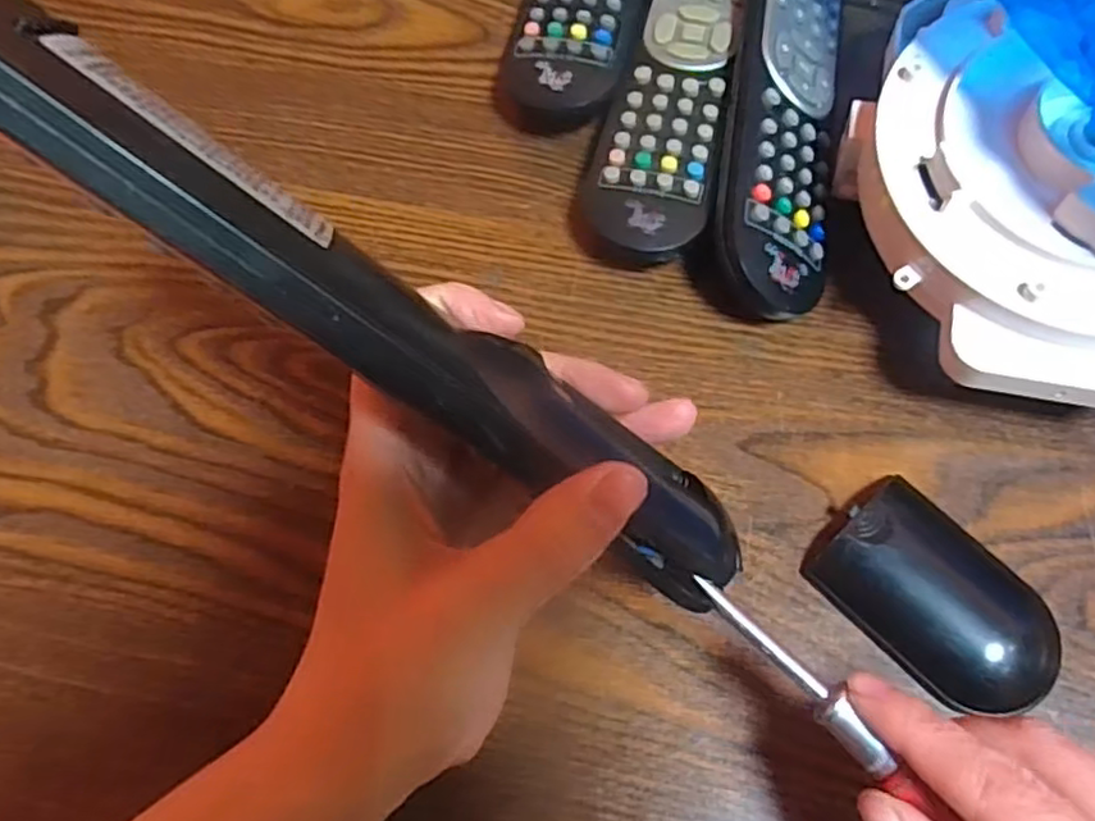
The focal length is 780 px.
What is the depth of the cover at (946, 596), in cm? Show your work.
Opposite edges: (839, 511), (1043, 700)
Actual size ≈ 9.1 cm
Apparent size = sqrt((1043 - 839)^2 + (700 - 511)^2) = 278 px
Depth = focal length * actual size / apparent size = 780 * 9.1 / 278 = 25.5 cm
